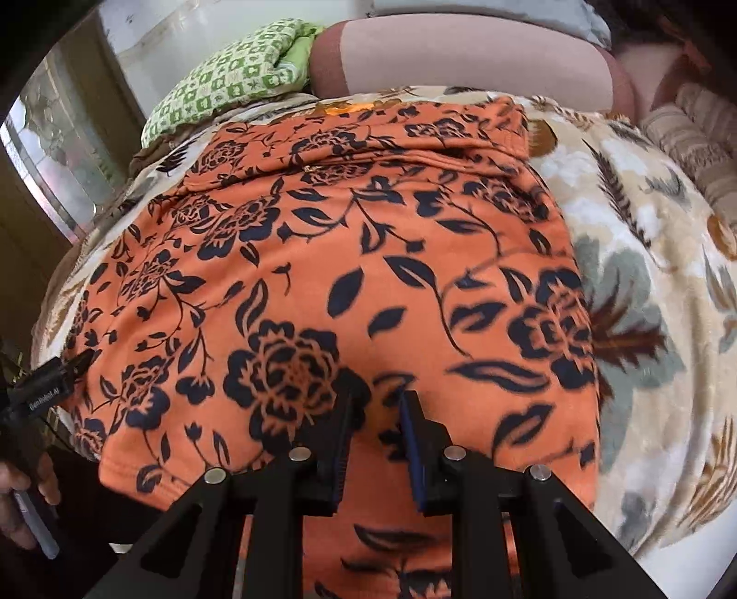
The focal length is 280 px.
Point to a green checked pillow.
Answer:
(231,79)

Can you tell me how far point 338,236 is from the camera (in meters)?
0.178

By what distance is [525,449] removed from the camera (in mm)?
100

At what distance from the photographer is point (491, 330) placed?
0.130 metres

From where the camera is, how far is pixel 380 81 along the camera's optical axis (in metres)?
0.446

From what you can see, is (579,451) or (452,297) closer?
(579,451)

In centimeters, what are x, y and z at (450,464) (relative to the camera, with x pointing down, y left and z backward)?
(4.1, -2.2, -7.3)

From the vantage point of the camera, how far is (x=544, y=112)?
0.310 meters

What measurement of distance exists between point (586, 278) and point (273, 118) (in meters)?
0.568

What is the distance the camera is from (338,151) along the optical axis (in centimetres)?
24.0

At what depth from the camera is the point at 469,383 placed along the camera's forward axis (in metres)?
0.120

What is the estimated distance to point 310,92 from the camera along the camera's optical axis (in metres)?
0.498

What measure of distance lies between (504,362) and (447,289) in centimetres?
4.8

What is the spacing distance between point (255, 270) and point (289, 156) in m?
0.159

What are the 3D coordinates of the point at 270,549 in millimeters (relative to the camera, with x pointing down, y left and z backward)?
(48, 22, -44)

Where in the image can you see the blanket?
(645, 277)

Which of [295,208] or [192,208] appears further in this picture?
[192,208]

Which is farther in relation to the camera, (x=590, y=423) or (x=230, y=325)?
(x=230, y=325)

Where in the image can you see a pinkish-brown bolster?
(461, 55)

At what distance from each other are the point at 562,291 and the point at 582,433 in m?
0.078
